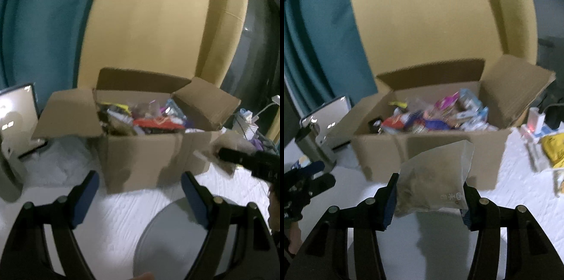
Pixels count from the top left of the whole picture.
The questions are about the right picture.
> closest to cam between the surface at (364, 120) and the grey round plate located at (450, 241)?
The grey round plate located at (450, 241)
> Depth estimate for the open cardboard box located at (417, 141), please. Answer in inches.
7.4in
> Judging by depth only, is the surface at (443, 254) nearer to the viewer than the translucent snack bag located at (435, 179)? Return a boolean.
False
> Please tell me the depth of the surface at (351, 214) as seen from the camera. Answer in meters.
0.064m
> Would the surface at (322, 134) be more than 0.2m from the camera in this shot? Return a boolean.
True
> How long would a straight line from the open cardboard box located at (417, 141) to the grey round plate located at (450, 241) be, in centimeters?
17.1cm
